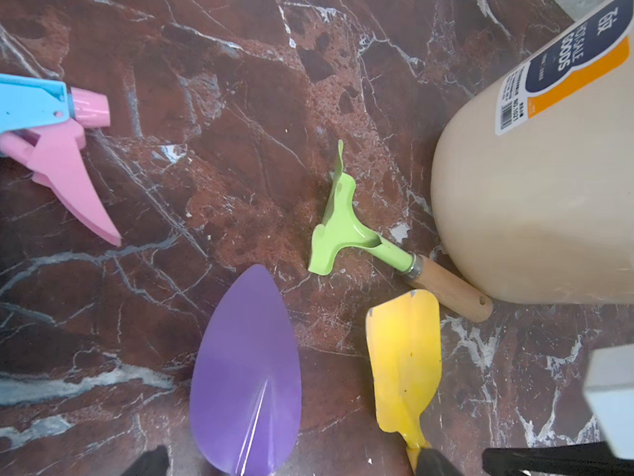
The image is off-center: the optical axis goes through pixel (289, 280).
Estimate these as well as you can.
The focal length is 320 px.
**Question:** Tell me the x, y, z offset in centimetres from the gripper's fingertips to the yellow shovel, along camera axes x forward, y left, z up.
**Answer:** (13.0, -7.8, 2.4)

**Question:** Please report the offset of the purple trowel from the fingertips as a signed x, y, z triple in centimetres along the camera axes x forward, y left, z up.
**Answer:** (6.0, 2.1, -0.2)

